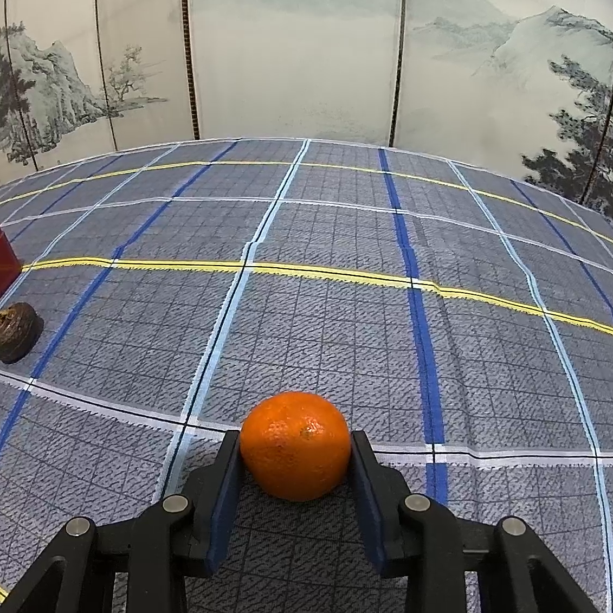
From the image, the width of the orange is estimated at 0.04 meters.
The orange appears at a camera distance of 0.10 meters.
